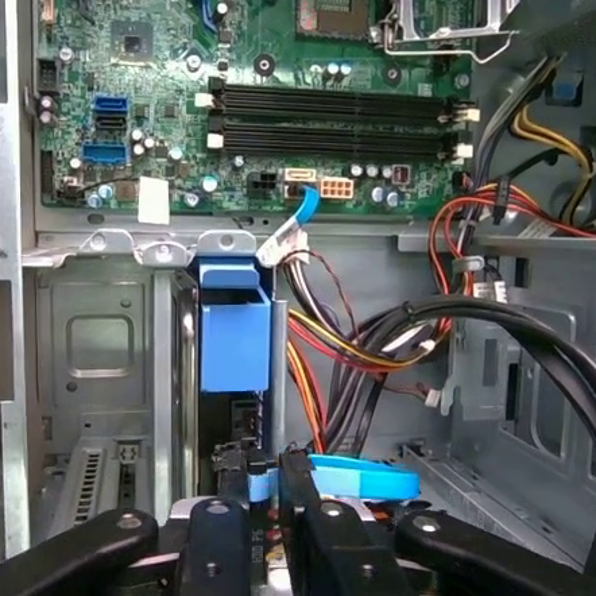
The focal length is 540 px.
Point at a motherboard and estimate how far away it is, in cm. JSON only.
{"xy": [223, 73], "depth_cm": 28.8}
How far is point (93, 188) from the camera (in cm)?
28.0
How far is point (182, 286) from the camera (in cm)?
16.2
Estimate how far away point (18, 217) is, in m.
0.14
